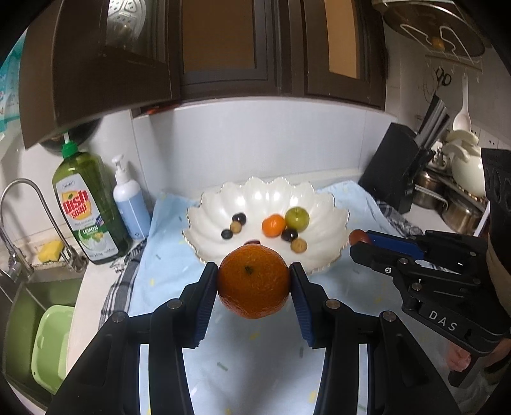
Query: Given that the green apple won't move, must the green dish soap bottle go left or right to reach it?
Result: right
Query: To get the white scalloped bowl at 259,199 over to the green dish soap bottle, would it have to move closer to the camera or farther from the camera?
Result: closer
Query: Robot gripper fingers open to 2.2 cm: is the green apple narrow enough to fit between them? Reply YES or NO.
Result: NO
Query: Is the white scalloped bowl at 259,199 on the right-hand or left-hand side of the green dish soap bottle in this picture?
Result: right
